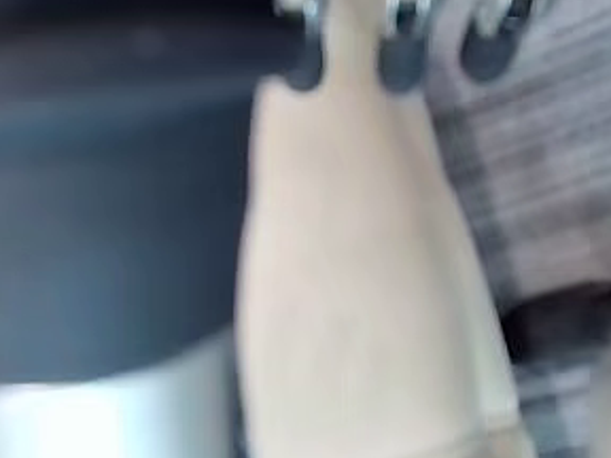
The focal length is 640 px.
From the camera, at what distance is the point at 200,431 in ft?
0.20

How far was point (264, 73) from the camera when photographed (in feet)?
0.18

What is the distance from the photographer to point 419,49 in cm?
15.5

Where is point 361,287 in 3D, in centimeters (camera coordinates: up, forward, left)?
(-2.2, 24.6, -2.1)

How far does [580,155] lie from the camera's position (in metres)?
0.57

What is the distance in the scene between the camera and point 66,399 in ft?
0.18

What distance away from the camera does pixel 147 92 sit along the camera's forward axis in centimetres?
4.7

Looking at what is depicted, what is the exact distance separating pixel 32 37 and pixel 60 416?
1.24 inches

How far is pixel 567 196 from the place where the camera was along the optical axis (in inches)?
22.26

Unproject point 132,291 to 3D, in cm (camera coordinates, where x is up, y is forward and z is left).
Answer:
(-0.5, 5.4, 1.5)

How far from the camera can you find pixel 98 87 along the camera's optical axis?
45 millimetres

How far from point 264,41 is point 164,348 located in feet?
0.09

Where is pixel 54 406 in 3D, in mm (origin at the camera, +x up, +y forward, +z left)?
(-15, 55, 22)

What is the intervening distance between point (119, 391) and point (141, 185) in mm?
18

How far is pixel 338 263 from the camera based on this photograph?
0.25 meters
